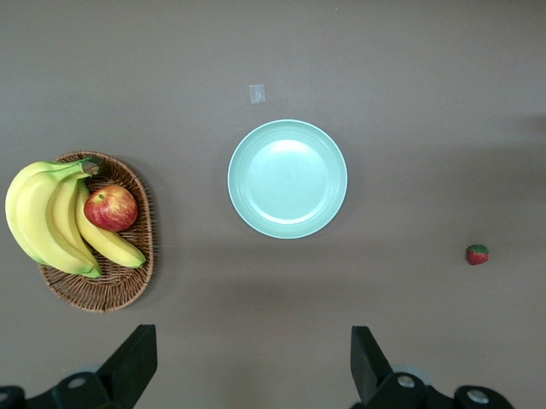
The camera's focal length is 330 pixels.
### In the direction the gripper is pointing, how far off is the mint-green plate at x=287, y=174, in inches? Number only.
16.2

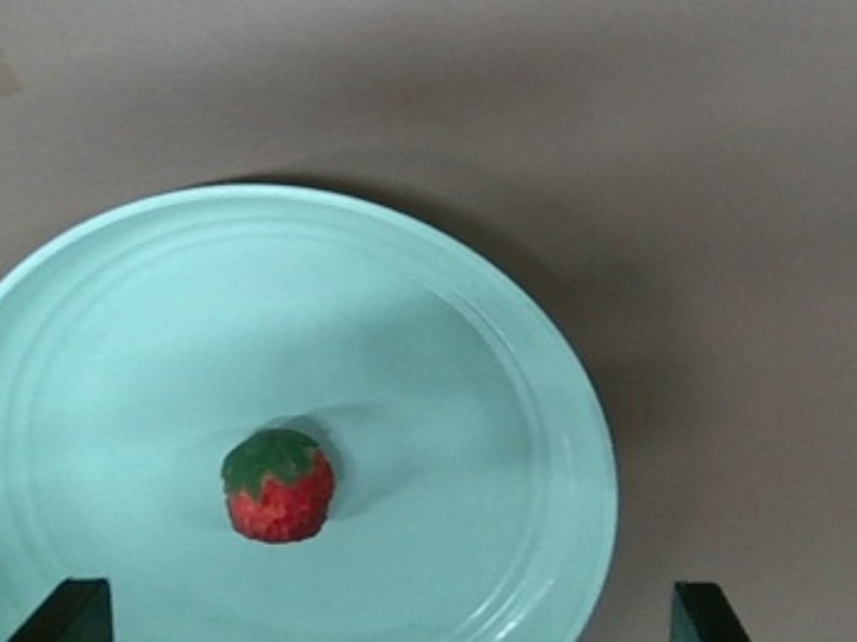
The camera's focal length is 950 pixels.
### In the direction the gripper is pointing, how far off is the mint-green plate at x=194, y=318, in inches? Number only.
4.5

